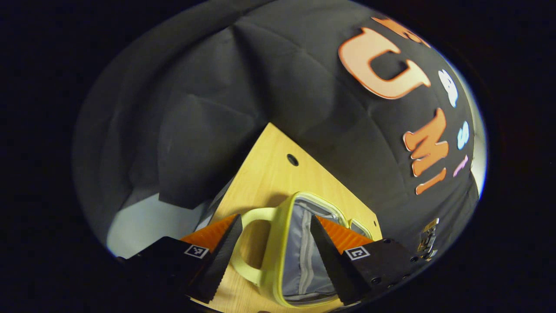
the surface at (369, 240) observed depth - 0.08 meters
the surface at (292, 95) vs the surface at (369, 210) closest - the surface at (292, 95)
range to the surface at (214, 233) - 0.09 meters
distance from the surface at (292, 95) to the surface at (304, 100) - 0.05 meters
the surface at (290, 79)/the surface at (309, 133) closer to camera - the surface at (290, 79)
